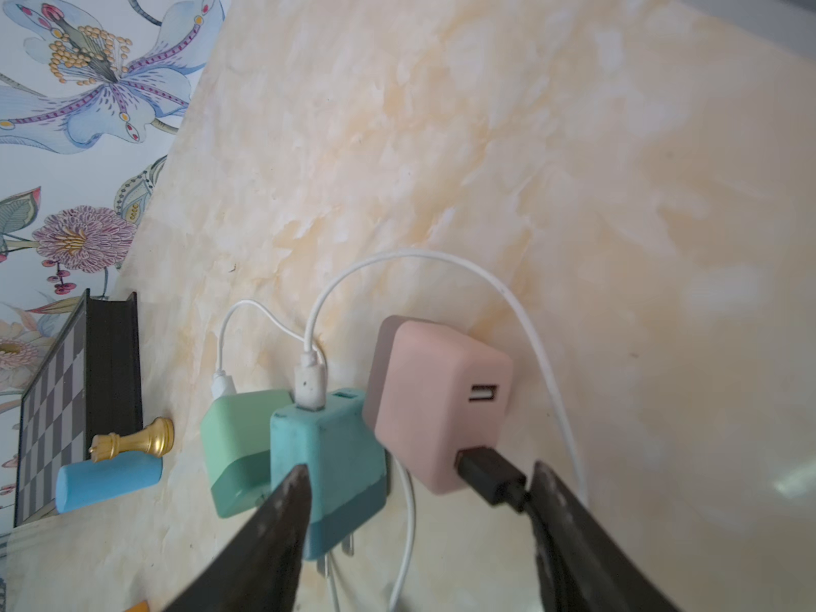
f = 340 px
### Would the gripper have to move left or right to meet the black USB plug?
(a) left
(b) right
b

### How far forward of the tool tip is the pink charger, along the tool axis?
11 mm

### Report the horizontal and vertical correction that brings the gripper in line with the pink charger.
Right 5 mm, up 18 mm

